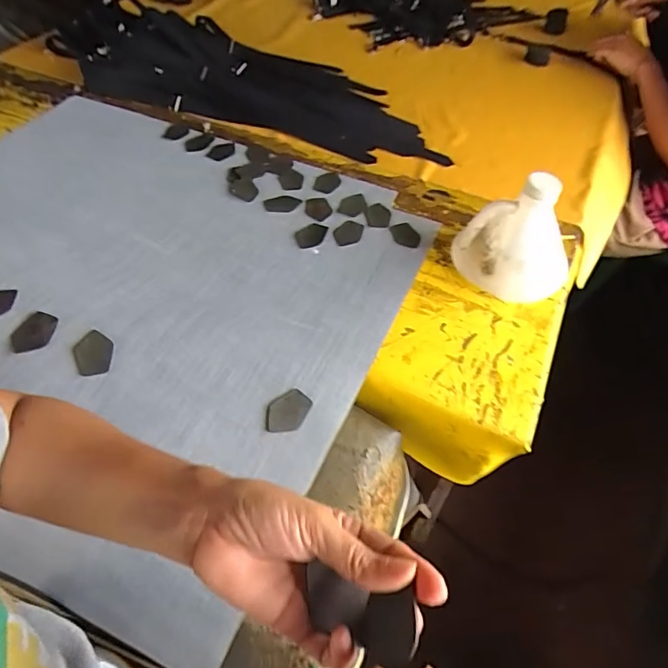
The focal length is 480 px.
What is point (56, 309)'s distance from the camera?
0.560 meters

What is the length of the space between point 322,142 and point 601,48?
699 millimetres

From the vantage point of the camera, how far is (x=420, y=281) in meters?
0.662

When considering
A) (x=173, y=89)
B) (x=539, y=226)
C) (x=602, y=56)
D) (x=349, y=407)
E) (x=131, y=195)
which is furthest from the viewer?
(x=602, y=56)

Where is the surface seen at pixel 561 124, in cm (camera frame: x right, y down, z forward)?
(42.5, -39.2, 89.4)

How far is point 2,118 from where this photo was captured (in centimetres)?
90.7

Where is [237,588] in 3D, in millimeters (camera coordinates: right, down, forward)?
(-51, 136, 255)

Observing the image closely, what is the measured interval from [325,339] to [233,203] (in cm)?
31.7

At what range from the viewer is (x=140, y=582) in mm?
436

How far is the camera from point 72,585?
17.70 inches

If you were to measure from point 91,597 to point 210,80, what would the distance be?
0.921 meters

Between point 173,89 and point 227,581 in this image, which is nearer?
point 227,581

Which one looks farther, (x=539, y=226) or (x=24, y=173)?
(x=24, y=173)

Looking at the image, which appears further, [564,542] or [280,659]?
[564,542]

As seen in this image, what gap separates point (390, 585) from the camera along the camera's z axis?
23.1 cm

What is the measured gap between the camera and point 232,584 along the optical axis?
10.01 inches

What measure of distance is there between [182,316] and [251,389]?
0.449ft

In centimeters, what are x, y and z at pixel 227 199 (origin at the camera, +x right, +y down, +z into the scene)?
(-17.3, -21.9, 77.5)

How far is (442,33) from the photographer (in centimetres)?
118.2

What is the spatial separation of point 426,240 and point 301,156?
0.302 meters

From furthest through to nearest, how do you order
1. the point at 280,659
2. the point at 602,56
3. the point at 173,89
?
the point at 602,56 → the point at 173,89 → the point at 280,659

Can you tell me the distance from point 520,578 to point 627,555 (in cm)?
24.9

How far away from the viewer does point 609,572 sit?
107.9 cm
